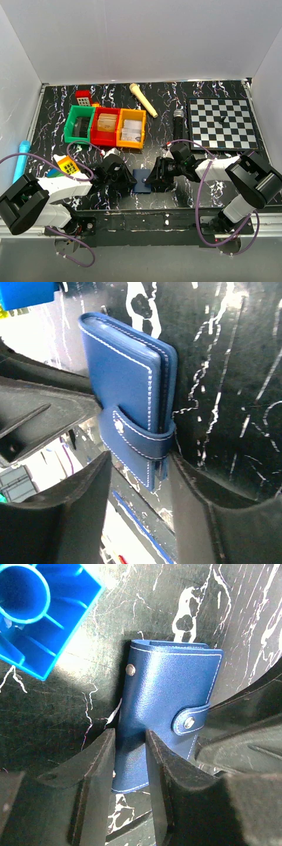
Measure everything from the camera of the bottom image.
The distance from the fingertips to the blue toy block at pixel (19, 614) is 10.4cm.
